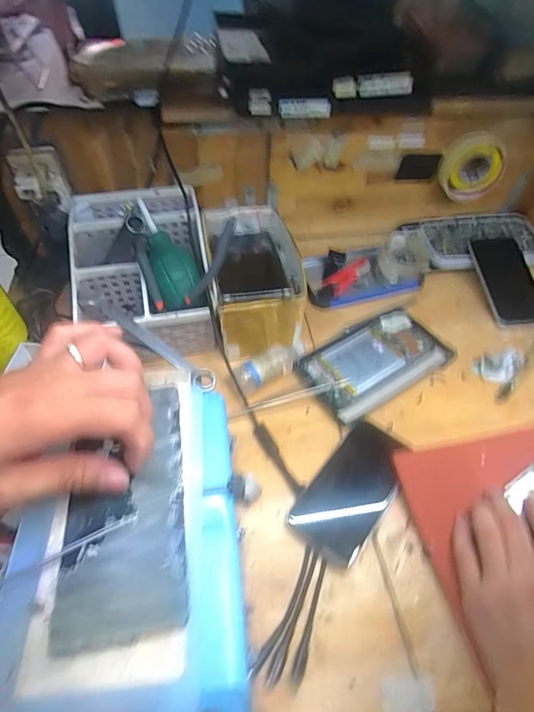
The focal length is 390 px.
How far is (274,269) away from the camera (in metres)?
0.558

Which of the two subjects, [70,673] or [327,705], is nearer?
[70,673]

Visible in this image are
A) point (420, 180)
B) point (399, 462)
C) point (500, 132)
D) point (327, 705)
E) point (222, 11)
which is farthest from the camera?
point (420, 180)

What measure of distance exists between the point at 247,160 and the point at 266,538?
0.449 m

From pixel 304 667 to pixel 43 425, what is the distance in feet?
0.869

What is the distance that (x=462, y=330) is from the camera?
0.508 meters

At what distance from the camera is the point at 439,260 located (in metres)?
0.571

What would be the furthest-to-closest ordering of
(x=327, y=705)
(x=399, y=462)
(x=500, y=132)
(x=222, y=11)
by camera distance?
(x=500, y=132), (x=222, y=11), (x=399, y=462), (x=327, y=705)

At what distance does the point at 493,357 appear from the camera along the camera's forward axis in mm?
469

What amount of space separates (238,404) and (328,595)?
20.2 cm

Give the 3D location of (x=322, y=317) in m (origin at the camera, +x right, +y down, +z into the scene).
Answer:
(0.076, -0.053, 0.538)

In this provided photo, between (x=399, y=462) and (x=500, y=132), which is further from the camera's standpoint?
(x=500, y=132)

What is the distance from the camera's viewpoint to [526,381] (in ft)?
1.507

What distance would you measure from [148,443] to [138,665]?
0.360 feet

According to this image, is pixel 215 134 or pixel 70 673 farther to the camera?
pixel 215 134

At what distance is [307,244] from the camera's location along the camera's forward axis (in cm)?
63.8

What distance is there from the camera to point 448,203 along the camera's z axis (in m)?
0.592

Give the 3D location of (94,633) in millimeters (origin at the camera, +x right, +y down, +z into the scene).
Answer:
(-87, 141, 198)

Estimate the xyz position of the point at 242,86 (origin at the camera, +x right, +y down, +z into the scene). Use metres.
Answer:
(-0.025, -0.278, 0.404)

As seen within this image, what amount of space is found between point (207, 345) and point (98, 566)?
0.291 meters

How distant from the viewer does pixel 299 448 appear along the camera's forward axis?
1.362ft

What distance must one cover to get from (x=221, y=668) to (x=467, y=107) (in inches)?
23.06

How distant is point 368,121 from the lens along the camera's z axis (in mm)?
489
